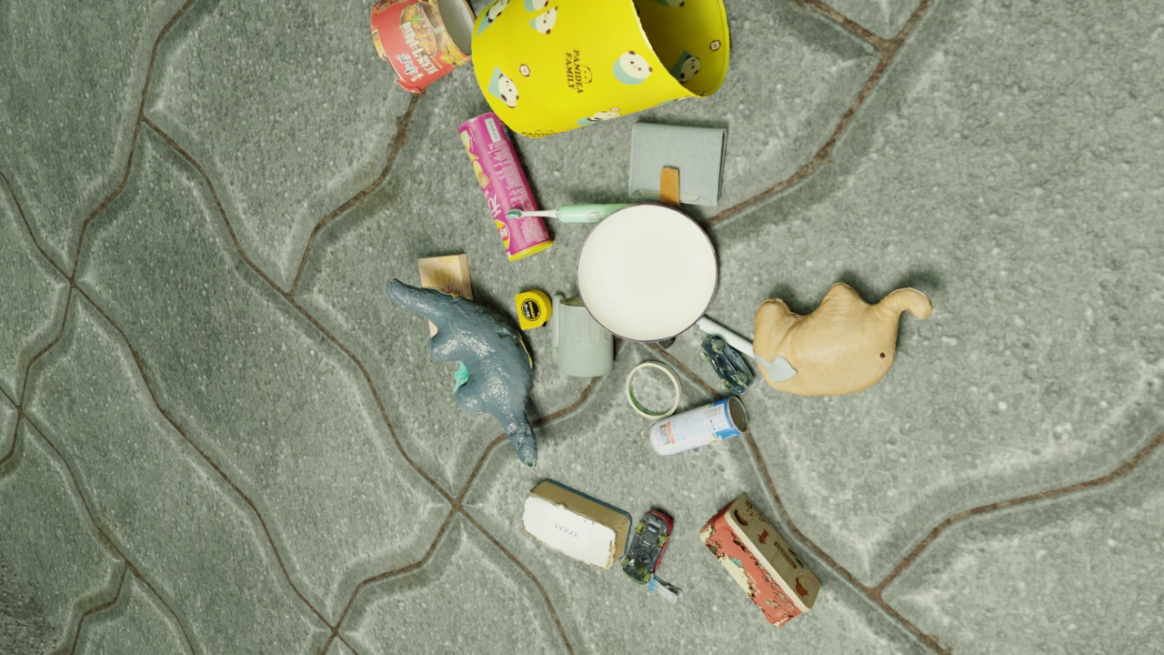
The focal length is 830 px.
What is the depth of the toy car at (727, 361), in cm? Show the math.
Edge pixels: (707, 335), (746, 390)
True size ≈ 9.2 cm
Apparent size = √((746 − 707)² + (390 − 335)²) = 67 px
Depth = focal length × true size ÷ apparent size = 830 × 9.2 ÷ 67 = 114.0 cm
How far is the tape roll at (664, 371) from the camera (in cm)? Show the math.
Edge pixels: (652, 360), (652, 420)
True size ≈ 8.8 cm
Apparent size = 420 − 360 = 60 px
Depth = focal length × true size ÷ apparent size = 830 × 8.8 ÷ 60 = 121.7 cm
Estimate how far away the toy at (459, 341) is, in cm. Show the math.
Edge pixels: (416, 286), (529, 466)
True size ≈ 32.8 cm
Apparent size = √((529 − 416)² + (466 − 286)²) = 213 px
Depth = focal length × true size ÷ apparent size = 830 × 32.8 ÷ 213 = 127.8 cm
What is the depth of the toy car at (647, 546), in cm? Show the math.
Edge pixels: (661, 511), (633, 579)
True size ≈ 11.3 cm
Apparent size = √((661 − 633)² + (579 − 511)²) = 74 px
Depth = focal length × true size ÷ apparent size = 830 × 11.3 ÷ 74 = 126.7 cm
